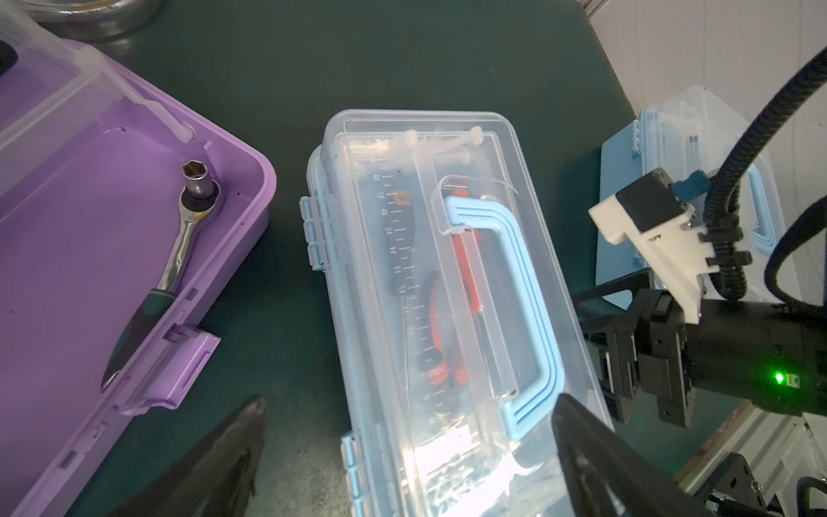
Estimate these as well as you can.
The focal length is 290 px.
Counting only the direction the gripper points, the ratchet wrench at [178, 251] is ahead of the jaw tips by 135 millimetres.
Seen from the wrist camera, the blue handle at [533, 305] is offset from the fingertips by 83 millimetres to the right.
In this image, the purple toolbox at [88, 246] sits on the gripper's left.
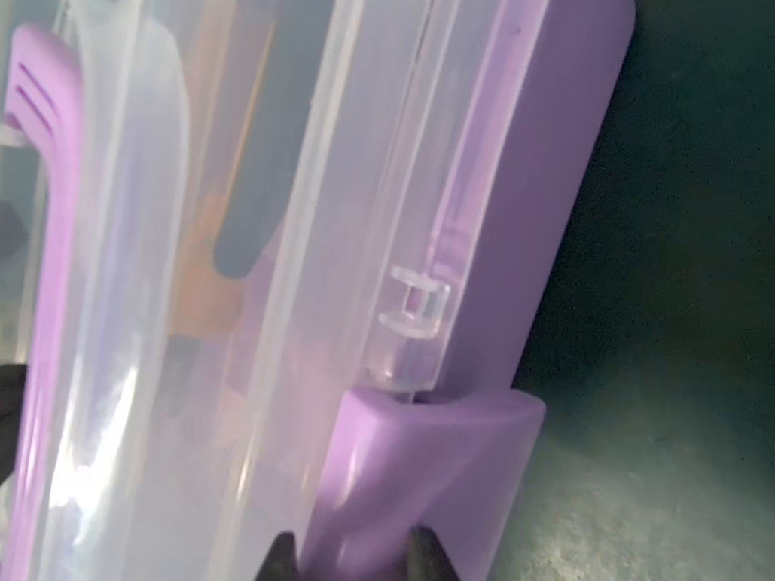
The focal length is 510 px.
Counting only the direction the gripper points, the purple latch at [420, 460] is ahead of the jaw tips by 9 millimetres.
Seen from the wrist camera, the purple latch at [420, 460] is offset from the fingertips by 16 millimetres to the right.
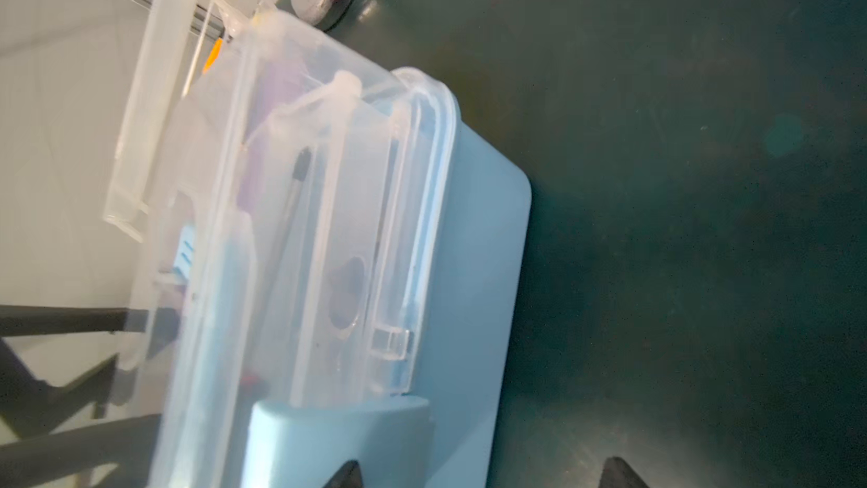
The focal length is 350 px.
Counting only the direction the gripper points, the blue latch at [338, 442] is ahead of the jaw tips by 5 millimetres.
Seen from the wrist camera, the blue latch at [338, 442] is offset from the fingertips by 36 millimetres to the left.
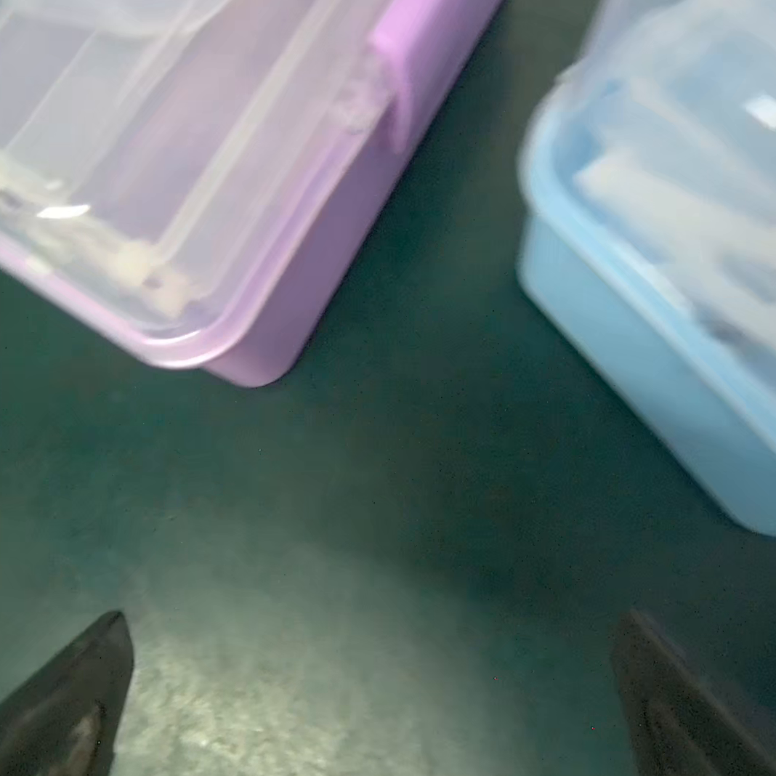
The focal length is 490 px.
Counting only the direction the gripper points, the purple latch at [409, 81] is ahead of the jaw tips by 127 millimetres.
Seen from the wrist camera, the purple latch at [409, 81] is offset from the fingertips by 17 millimetres to the right.
